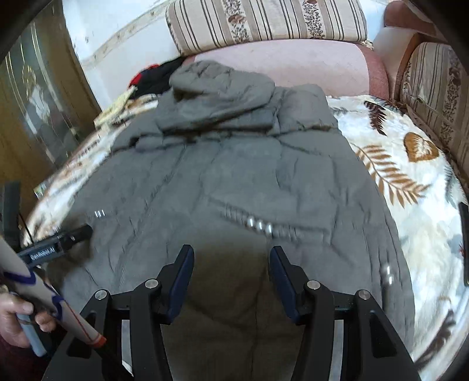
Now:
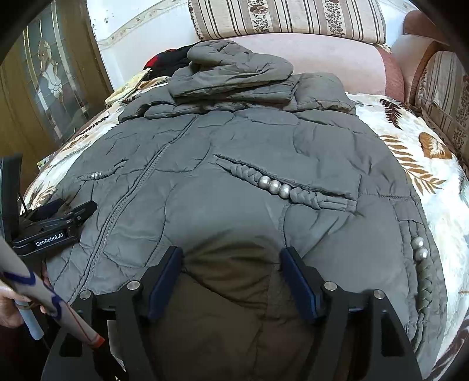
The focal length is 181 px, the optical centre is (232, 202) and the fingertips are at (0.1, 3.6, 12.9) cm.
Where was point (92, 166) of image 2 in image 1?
[94, 204]
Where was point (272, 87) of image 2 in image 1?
[254, 114]
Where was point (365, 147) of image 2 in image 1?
[344, 176]
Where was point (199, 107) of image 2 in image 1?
[186, 138]
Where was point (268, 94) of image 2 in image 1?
[251, 122]
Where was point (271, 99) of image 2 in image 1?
[254, 127]
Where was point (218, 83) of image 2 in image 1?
[203, 118]
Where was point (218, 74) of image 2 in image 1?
[202, 107]
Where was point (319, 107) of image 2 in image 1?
[301, 129]
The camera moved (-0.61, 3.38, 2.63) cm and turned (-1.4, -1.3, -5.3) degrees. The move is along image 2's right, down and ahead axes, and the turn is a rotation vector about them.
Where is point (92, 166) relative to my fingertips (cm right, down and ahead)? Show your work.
Match in image 1: (94, 204)
Lens distortion: too large to triangulate
Depth by eye ≈ 22.7 cm
Right of the camera ≈ -23.1 cm
Down from the camera ≈ -5.8 cm
Offset = (right, down, depth) − fingertips = (-23.1, -5.8, 22.7) − (0.1, 3.6, 12.9) = (-23.2, -9.4, 9.8) cm
Between the fingers? no
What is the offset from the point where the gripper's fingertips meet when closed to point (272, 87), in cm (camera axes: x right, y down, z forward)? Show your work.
Match in image 1: (254, 114)
Lens distortion: too large to triangulate
Depth by eye ≈ 23.1 cm
Right of the camera ≈ 6.1 cm
Down from the camera ≈ -17.5 cm
Offset = (right, down, depth) − fingertips = (6.1, -17.5, 23.1) − (0.1, 3.6, 12.9) = (6.0, -21.1, 10.2) cm
Between the fingers? no
